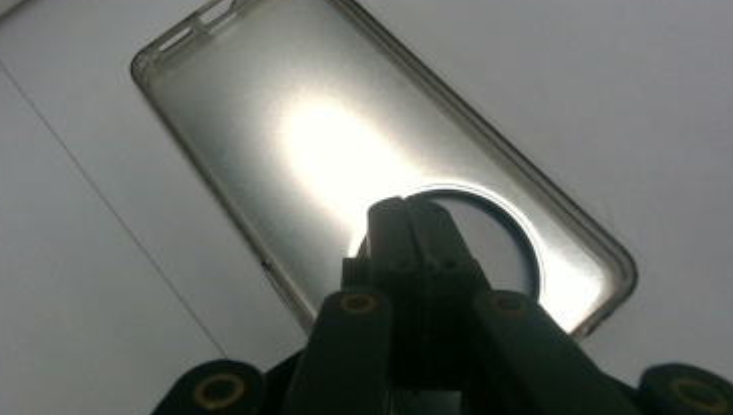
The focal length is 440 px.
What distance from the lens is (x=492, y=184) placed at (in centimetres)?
13.9

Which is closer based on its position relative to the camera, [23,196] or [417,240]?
[417,240]

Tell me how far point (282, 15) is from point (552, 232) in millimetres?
125

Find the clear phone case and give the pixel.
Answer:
(341,154)

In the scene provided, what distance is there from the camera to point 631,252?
0.128 meters

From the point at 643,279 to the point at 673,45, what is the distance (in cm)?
8.2

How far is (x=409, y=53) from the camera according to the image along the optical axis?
156 millimetres

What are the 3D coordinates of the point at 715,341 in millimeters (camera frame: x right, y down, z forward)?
(95, 37, 119)

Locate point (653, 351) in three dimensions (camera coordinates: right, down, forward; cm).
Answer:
(7.9, 4.0, 11.9)

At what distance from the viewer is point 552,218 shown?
0.133 metres

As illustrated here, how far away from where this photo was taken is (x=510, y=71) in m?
0.150

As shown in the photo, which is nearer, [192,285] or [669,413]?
[669,413]

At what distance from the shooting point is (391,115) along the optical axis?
0.150 m

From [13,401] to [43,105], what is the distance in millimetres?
105

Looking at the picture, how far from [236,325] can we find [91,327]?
48mm

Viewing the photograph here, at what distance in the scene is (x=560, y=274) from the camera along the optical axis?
12.8cm

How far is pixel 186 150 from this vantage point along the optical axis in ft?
0.504

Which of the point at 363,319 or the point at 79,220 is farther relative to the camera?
the point at 79,220
